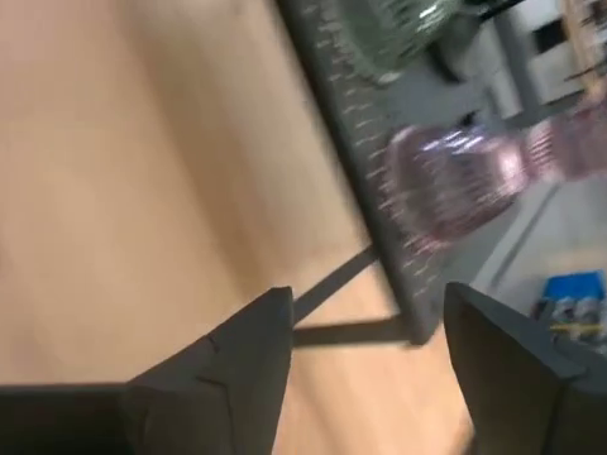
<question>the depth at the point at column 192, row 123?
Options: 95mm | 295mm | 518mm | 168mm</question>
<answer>295mm</answer>
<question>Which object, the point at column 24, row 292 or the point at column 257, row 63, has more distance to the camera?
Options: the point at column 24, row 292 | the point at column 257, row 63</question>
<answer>the point at column 257, row 63</answer>
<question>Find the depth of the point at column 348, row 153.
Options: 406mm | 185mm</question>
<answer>185mm</answer>
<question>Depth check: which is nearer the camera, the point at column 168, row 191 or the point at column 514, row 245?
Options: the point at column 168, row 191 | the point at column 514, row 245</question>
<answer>the point at column 168, row 191</answer>
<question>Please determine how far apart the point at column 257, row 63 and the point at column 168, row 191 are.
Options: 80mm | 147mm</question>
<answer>147mm</answer>
